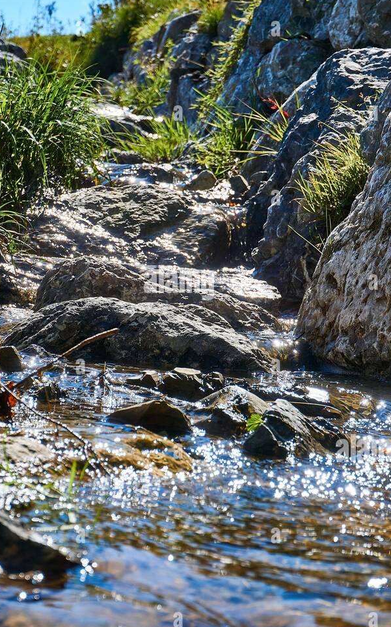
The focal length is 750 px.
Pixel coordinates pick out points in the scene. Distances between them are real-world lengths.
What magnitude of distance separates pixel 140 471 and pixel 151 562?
2.35ft

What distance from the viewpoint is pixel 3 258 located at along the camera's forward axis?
697 centimetres

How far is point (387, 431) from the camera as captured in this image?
142 inches

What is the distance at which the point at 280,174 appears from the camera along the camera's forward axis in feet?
26.5

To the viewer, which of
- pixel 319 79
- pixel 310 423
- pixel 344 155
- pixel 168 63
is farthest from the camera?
pixel 168 63

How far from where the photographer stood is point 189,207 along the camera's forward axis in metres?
8.48

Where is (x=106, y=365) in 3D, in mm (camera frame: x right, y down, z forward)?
(-513, 299, 4283)

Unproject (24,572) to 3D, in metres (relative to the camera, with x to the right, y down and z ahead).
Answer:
(-0.44, 0.67, 1.90)

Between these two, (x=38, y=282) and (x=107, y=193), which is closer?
(x=38, y=282)

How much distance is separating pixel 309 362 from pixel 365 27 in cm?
525

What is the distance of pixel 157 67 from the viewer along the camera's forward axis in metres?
18.1

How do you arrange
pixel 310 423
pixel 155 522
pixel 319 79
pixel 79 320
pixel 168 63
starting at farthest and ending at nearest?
pixel 168 63, pixel 319 79, pixel 79 320, pixel 310 423, pixel 155 522

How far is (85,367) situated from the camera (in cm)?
453

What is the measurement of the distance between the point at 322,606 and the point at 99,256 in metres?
5.52

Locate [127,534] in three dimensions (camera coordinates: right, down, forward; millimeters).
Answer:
(-203, 663, 2233)

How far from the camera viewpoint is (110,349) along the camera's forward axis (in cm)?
482

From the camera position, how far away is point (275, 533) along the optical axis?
2360mm

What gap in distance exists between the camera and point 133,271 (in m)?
6.93

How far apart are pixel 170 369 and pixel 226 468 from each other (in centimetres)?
176

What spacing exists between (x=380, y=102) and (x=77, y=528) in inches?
177

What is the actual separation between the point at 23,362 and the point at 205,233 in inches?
156

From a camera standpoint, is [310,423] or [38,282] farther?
[38,282]

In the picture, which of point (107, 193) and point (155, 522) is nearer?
point (155, 522)
